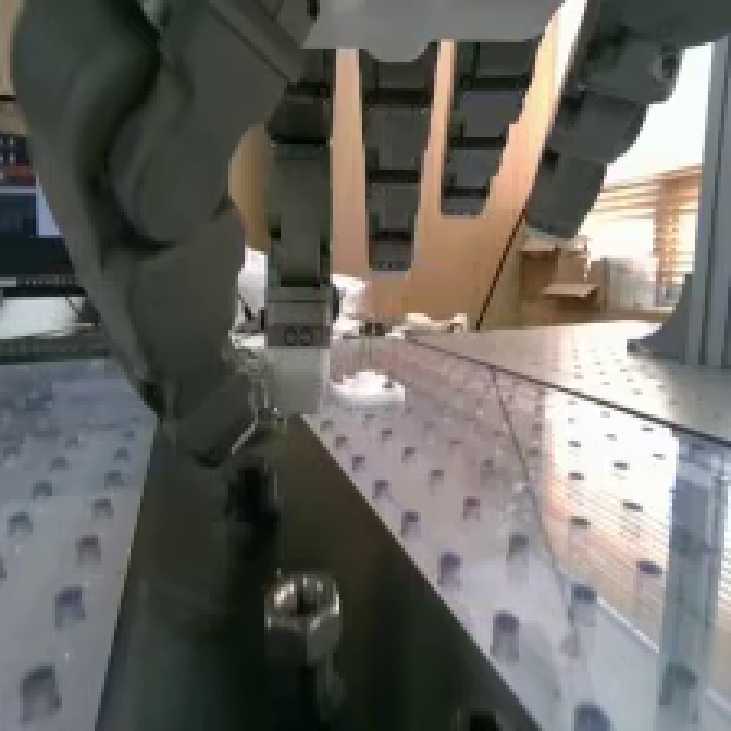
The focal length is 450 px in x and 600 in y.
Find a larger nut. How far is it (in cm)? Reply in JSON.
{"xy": [301, 618], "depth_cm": 7.4}
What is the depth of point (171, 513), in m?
0.138
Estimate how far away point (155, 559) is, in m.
0.117
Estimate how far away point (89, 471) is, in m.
0.189
